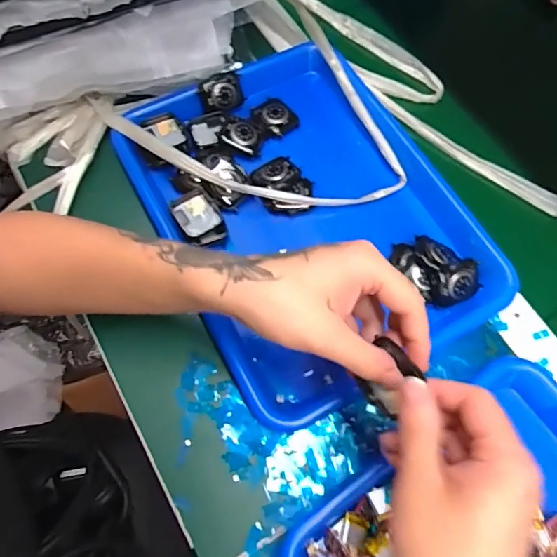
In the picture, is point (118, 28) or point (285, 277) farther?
point (118, 28)

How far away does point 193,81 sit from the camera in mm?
460

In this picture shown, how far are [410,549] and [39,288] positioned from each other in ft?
0.95

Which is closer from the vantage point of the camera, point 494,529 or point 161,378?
point 494,529

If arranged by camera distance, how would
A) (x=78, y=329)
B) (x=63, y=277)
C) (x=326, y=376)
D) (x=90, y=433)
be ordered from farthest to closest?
1. (x=78, y=329)
2. (x=90, y=433)
3. (x=326, y=376)
4. (x=63, y=277)

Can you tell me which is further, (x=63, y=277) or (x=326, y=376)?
(x=326, y=376)

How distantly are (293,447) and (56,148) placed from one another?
348mm

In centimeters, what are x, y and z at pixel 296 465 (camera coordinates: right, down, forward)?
(1.4, 14.4, 35.9)

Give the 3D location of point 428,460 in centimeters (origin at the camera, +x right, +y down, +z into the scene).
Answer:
(7.9, 9.5, 24.4)

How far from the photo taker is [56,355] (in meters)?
0.86

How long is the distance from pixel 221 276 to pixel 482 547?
19.1 centimetres

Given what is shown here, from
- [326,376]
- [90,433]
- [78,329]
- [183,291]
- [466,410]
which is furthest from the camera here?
[78,329]

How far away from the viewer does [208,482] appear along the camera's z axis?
35.2cm

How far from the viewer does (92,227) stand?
1.069 ft

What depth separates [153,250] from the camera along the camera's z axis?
0.30 metres

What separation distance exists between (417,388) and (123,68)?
372 mm

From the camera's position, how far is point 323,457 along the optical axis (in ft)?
1.18

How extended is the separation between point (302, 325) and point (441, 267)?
177 millimetres

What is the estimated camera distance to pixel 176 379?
38.0 cm

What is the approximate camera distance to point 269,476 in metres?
0.35

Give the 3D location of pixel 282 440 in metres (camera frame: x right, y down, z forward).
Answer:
(0.003, 0.128, 0.368)

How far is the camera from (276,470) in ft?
1.17
